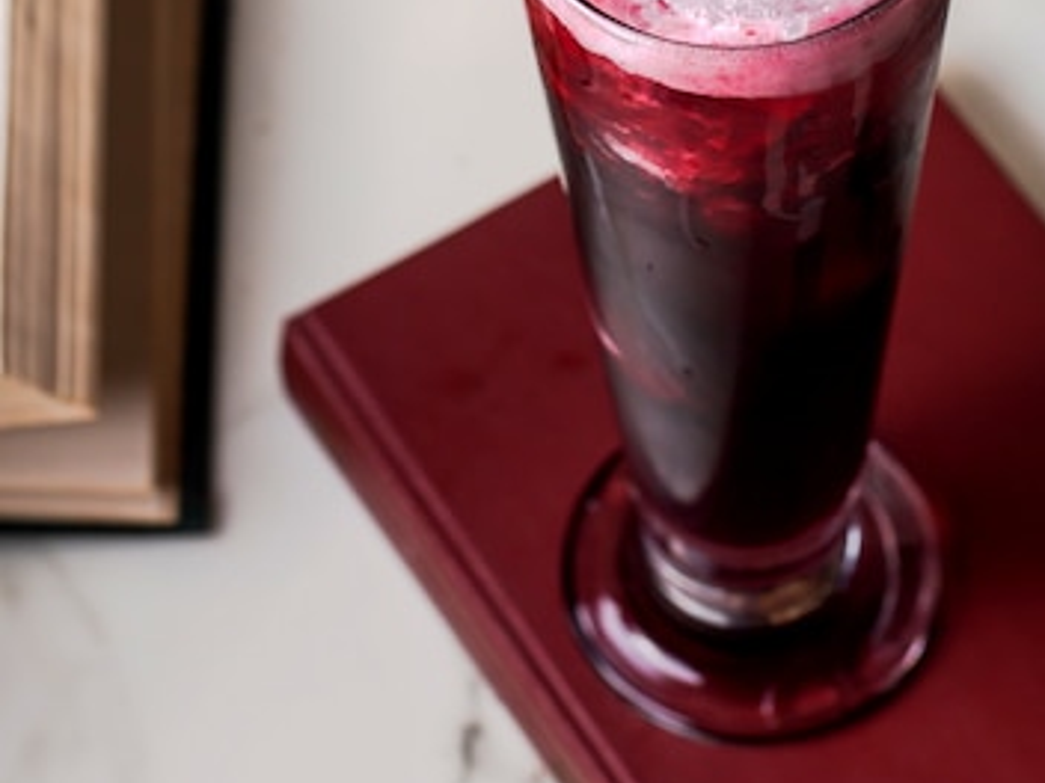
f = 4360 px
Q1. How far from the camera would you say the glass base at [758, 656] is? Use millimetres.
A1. 858 millimetres.

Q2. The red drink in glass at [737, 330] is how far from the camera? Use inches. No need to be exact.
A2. 30 inches.

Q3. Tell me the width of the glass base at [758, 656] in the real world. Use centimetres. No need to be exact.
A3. 7 centimetres.

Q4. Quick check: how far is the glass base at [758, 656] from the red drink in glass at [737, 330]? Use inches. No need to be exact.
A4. 5 inches.

